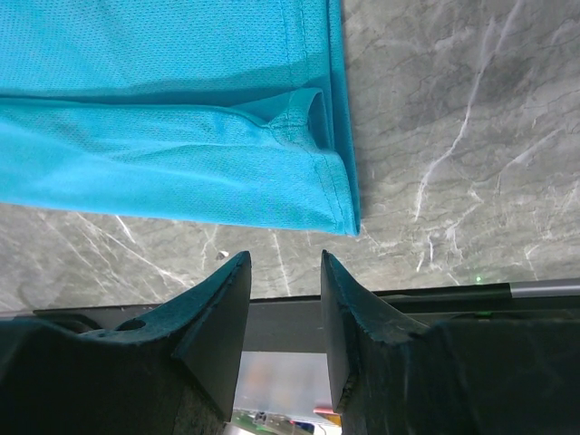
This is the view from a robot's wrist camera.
Is the fabric located at <200, 111> left or right of the gripper, and by how much? Measure in metres.
left 0.038 m
How much more must the gripper move forward for its fingers to be level with the fabric located at <200, 111>? Measure in metres.
0.054 m
